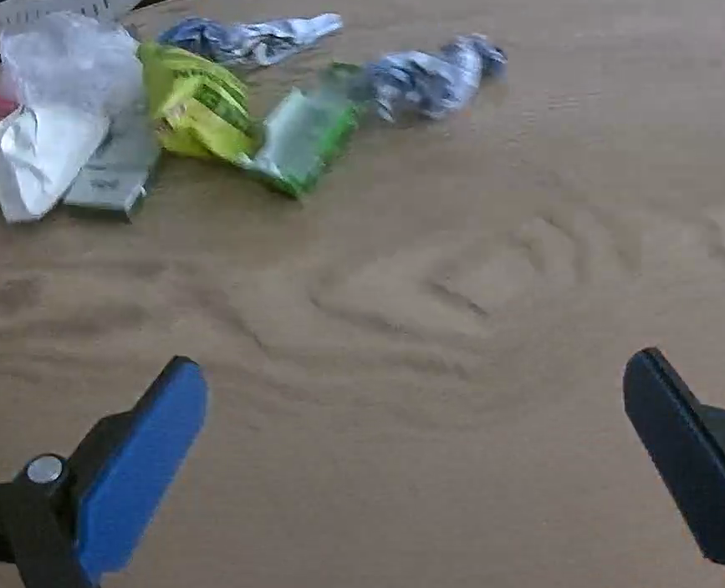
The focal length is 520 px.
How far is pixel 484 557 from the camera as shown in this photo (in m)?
0.15

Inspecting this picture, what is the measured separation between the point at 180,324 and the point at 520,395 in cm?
14.6

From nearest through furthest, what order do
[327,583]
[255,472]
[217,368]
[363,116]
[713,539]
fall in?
[713,539] < [327,583] < [255,472] < [217,368] < [363,116]

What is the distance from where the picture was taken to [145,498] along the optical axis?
85 mm

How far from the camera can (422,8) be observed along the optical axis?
0.34 meters

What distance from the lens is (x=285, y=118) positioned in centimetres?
25.0

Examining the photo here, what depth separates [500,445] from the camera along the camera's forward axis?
16.8cm

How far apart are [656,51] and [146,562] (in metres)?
0.40

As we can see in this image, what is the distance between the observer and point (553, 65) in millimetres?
277

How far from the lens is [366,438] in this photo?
0.18m

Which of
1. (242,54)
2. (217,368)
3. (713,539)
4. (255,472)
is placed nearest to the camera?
(713,539)

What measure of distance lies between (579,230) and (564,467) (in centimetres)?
10.5

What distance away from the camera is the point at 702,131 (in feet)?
0.74

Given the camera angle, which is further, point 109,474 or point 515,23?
point 515,23

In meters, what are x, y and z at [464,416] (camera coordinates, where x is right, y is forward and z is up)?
(0.035, 0.177, -0.044)

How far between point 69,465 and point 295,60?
316 millimetres

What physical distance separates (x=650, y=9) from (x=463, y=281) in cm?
29.0

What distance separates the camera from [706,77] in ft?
0.82

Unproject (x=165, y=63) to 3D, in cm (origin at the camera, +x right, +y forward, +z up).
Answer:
(-11.1, 24.4, 12.1)

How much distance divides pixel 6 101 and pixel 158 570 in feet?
0.97

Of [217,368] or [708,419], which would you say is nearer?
[708,419]

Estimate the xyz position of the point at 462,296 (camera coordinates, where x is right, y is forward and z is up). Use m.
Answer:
(0.040, 0.203, -0.001)

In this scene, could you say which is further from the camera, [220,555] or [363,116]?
[363,116]
